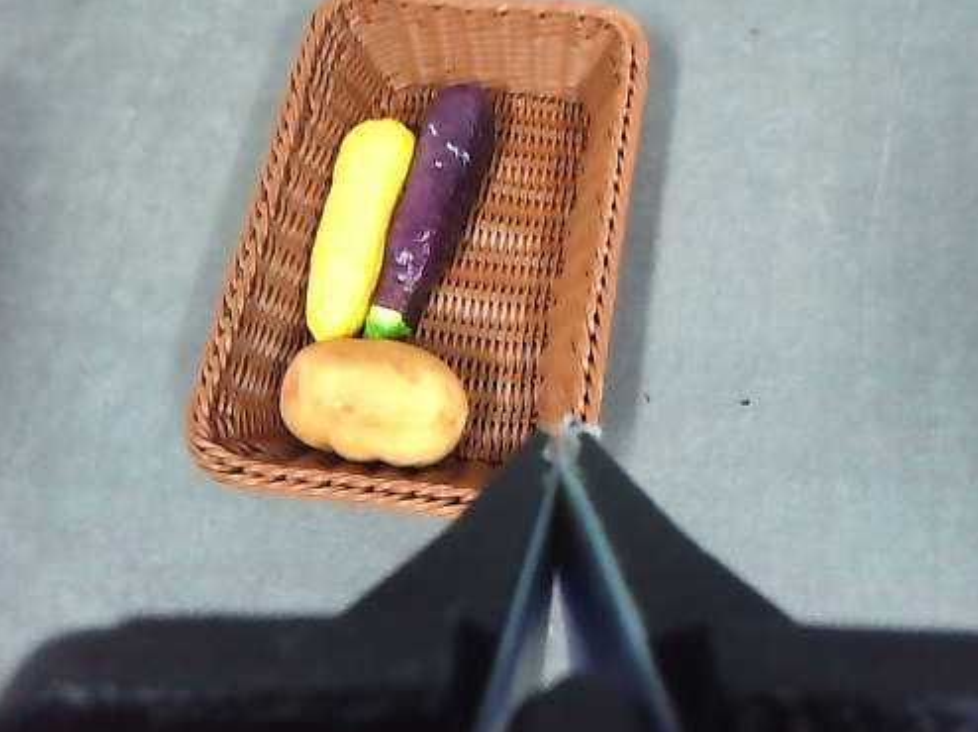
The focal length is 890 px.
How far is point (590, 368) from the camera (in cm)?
43.1
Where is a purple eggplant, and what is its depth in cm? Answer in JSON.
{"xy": [432, 206], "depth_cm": 48.1}
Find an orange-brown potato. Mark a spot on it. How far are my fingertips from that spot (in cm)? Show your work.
Where the fingertips would meet: pixel (577, 490), depth ≈ 12.3 cm
Orange-brown potato: pixel (373, 400), depth ≈ 42.2 cm
Ahead = object depth − fingertip depth = 42.2 − 12.3 = 29.9 cm
Right of the fingertips ≈ -9.4 cm
Down from the fingertips ≈ 2.9 cm
Distance = √(ahead² + right² + down²) = √(29.9² + (-9.4)² + 2.9²) = 31.5 cm
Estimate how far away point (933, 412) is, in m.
0.483
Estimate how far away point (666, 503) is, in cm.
46.8
